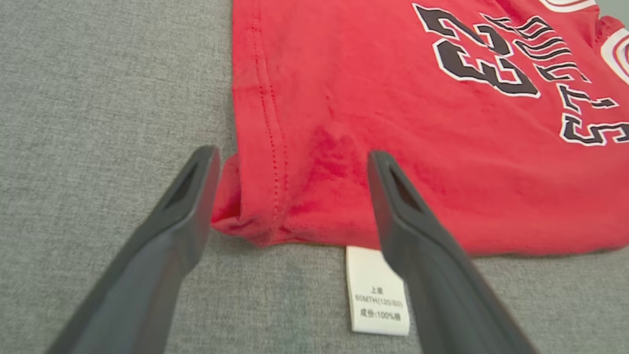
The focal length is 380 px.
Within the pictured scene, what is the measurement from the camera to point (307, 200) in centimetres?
14.8

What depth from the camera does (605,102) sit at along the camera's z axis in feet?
0.936

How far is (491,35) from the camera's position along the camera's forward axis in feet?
0.959

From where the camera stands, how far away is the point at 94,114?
0.139 meters

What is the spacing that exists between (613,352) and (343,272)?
0.439 feet

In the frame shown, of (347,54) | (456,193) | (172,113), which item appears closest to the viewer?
(172,113)

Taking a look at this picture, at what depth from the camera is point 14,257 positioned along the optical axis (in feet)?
0.356

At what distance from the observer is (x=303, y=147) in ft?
0.485

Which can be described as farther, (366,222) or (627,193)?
(627,193)

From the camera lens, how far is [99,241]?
12.0 cm

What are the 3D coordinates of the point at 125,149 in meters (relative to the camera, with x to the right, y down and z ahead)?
(-0.073, -0.011, 0.137)

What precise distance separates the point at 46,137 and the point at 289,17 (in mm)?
143

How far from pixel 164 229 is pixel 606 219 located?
222 millimetres

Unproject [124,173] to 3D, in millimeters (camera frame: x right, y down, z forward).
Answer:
(-71, -1, 132)

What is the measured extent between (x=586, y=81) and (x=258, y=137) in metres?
0.293

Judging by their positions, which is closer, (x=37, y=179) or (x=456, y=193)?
(x=37, y=179)

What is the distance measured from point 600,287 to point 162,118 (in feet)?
0.722

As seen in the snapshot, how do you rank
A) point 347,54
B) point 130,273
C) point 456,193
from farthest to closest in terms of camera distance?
point 347,54 → point 456,193 → point 130,273

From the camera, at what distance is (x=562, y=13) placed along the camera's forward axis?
1.269ft

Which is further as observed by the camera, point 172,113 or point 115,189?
point 172,113

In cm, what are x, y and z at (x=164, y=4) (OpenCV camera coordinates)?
(-8.1, -9.3, 18.6)

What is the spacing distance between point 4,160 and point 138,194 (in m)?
0.047

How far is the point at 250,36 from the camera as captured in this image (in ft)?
0.614
